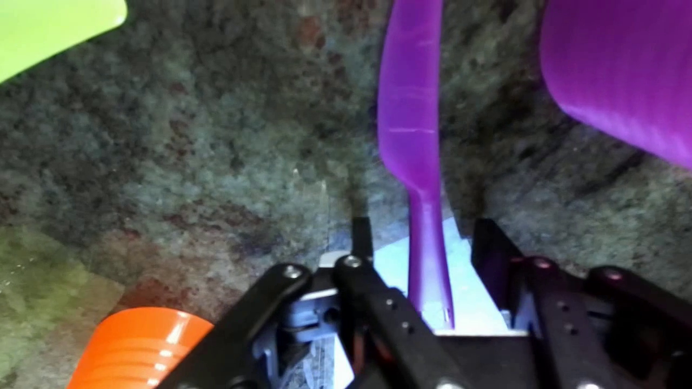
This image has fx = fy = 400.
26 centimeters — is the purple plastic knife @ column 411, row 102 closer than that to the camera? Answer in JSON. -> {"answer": true}
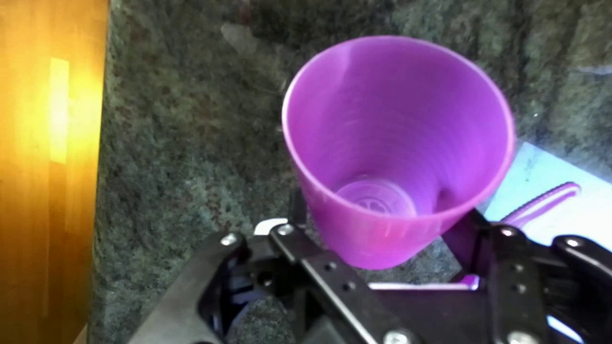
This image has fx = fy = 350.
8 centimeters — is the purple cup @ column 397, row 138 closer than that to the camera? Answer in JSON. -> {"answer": false}
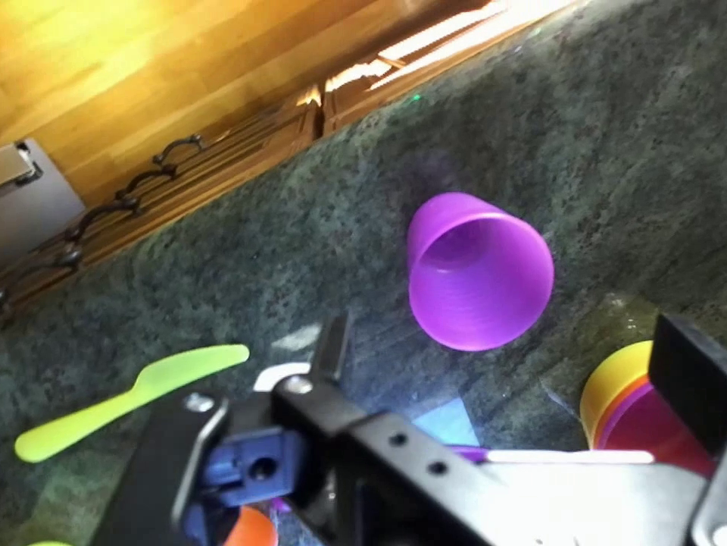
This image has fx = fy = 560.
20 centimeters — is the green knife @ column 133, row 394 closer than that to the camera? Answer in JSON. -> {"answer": false}
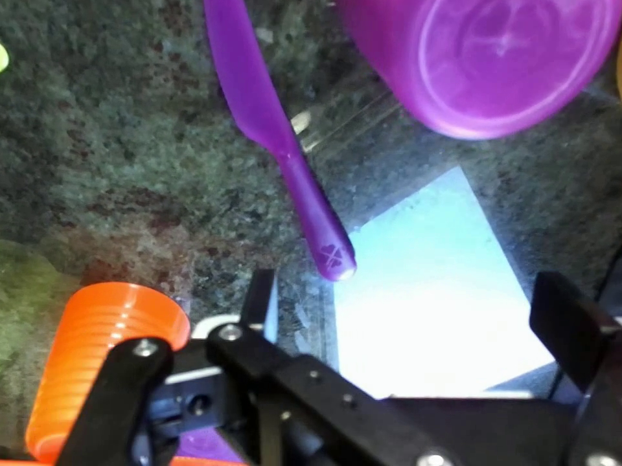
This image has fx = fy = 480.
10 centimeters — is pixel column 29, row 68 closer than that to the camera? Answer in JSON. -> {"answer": false}
